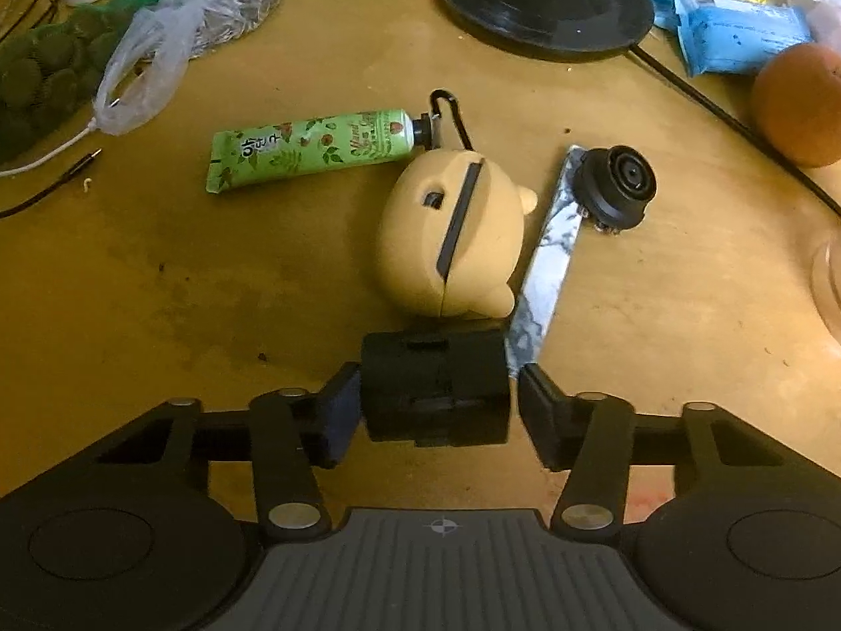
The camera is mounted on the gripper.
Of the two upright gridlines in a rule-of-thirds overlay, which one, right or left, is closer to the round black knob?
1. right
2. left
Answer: 1.
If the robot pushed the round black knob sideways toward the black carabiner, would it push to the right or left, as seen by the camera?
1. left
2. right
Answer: 1.
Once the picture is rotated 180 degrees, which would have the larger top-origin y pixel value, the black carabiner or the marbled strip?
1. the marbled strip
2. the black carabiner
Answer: 2.
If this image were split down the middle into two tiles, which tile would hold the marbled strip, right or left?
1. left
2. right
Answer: 2.
